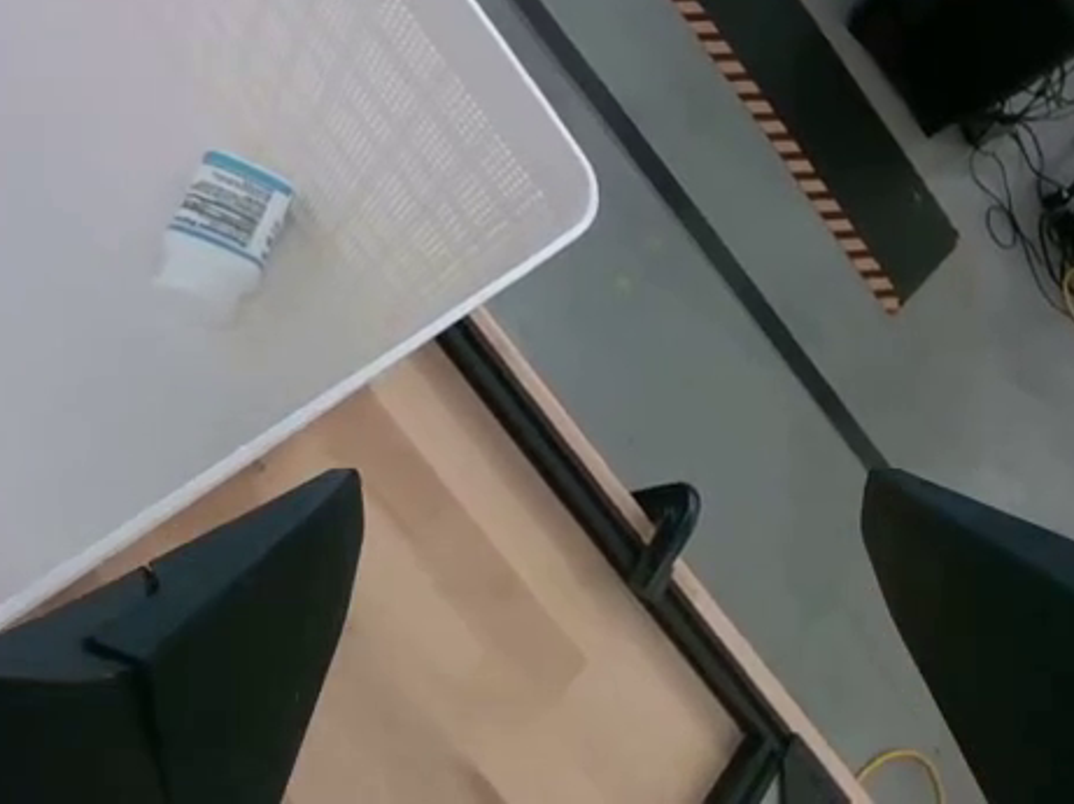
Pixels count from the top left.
How far into the scene is the small bottle, counting from the camera? In cm, please. -> 38.5cm.
The small bottle: how long? In cm, please. -> 7.7cm.
